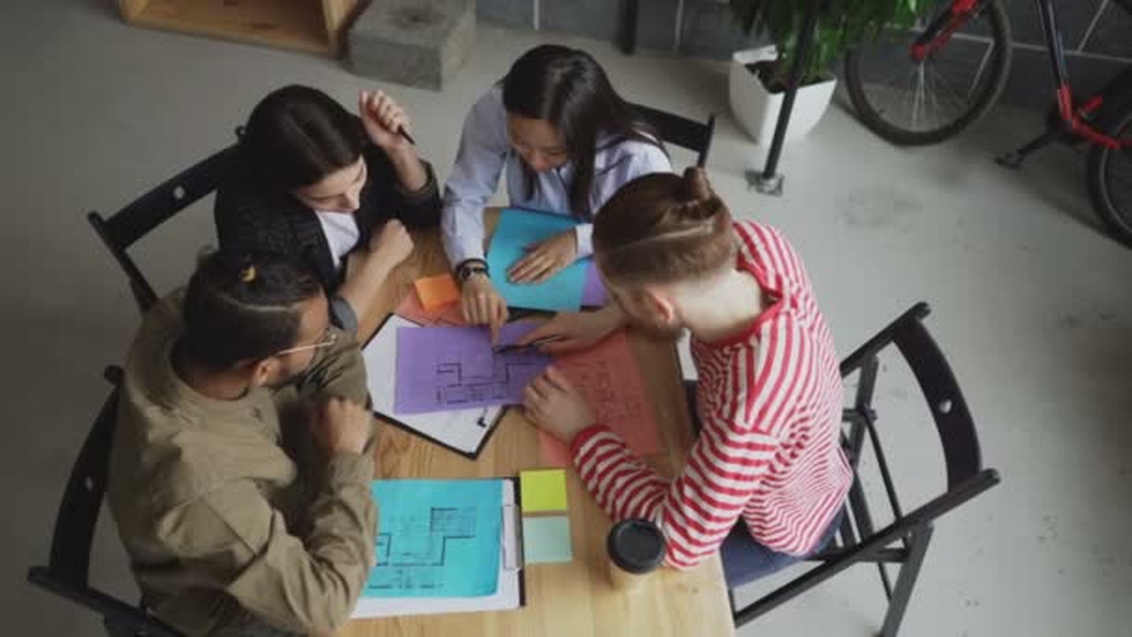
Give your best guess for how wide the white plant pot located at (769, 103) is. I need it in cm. About 31 centimetres.
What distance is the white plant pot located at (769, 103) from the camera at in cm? About 345 centimetres.
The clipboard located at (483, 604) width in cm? About 19 centimetres.
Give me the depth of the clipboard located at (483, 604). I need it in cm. About 162 centimetres.
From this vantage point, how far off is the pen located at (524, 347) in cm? About 197 centimetres.
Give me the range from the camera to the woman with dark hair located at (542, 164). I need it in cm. About 211 centimetres.
